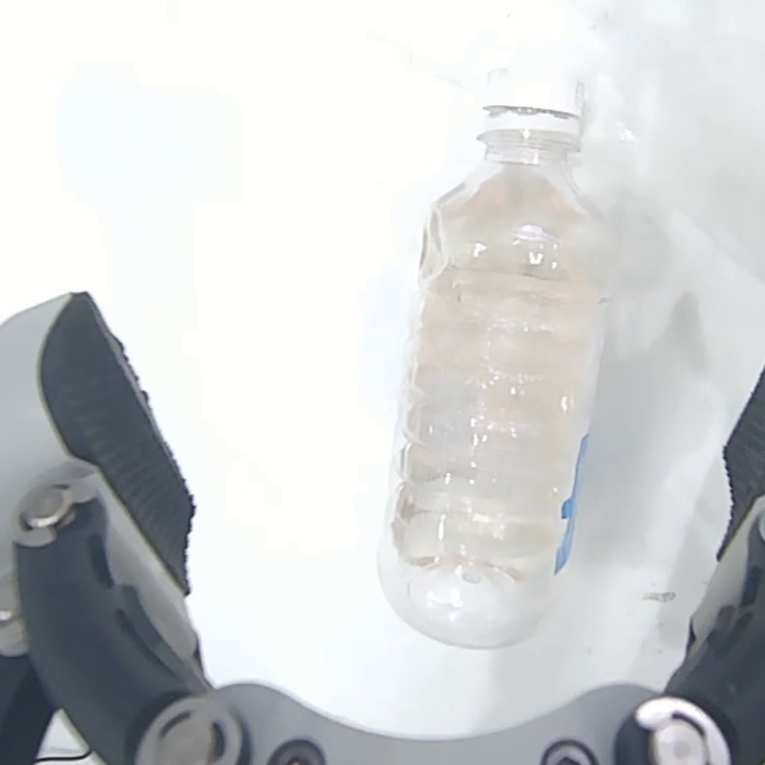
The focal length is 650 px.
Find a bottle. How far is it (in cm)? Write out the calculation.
Location: (514, 249)
Endpoints: (465, 645), (542, 67)
Apparent size = sqrt((542 - 465)**2 + (645 - 67)**2) = 583 px
True size ~ 17.6 cm
Distance from the camera = focal length * true size / apparent size = 650 * 17.6 / 583 = 19.6 cm
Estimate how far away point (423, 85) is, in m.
0.228
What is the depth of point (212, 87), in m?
0.233
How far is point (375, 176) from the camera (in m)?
0.237
